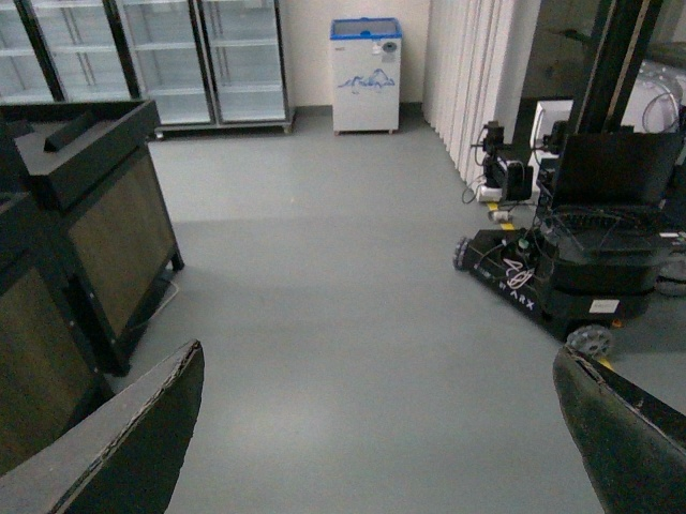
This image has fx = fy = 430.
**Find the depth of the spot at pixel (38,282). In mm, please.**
911

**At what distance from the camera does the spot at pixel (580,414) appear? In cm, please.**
9.0

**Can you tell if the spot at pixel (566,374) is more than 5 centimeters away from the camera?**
Yes.

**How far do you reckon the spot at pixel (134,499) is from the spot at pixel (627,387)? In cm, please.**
9.3

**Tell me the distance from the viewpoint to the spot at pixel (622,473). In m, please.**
0.079

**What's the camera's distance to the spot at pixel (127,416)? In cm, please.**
7.3

